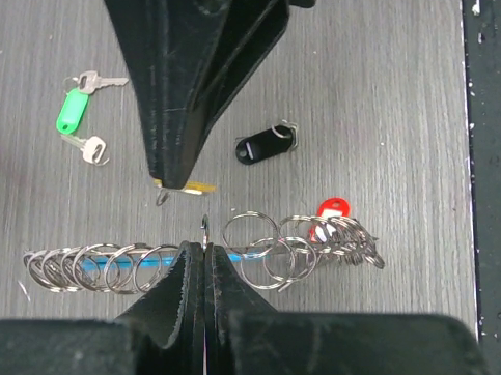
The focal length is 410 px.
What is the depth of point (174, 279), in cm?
10.4
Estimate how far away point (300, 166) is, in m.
0.321
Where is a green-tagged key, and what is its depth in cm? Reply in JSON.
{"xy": [77, 101], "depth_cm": 39.0}
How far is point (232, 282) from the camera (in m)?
0.102
